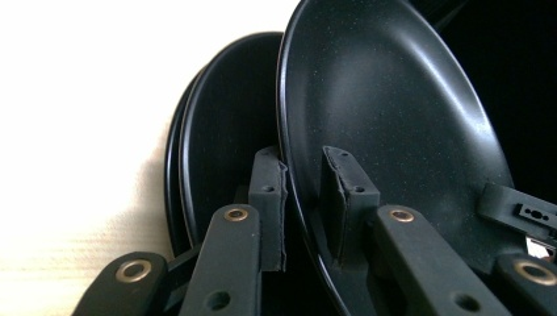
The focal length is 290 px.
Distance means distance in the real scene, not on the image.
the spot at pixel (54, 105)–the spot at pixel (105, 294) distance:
10.5 centimeters.
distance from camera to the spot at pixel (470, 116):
22.2 centimeters.
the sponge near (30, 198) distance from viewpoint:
Not in the image.
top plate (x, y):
(394, 124)
